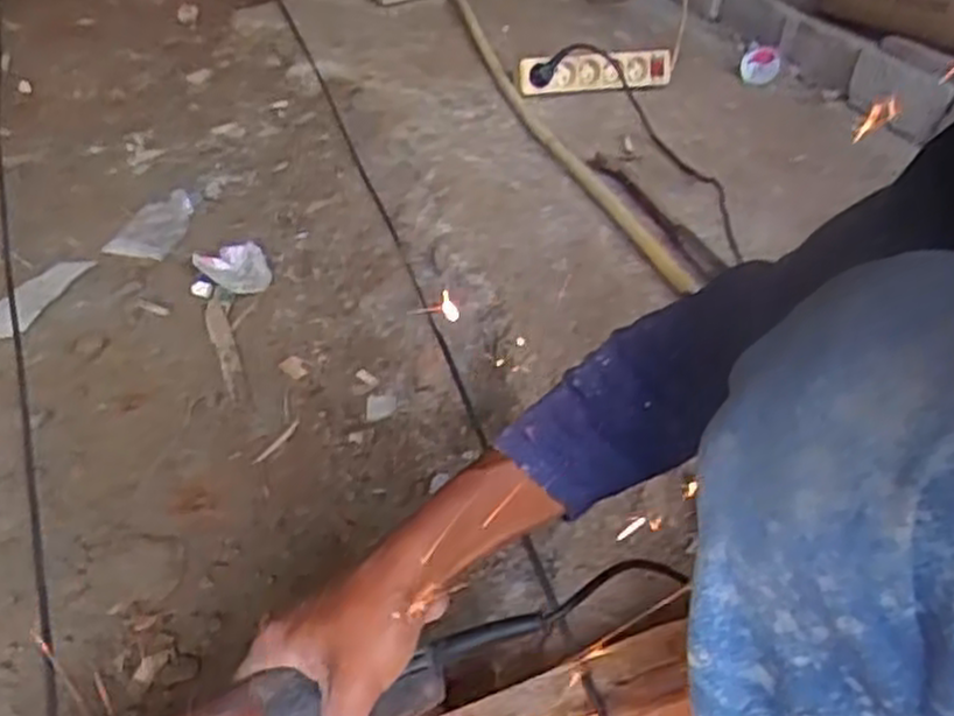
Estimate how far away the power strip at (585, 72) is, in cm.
143.4
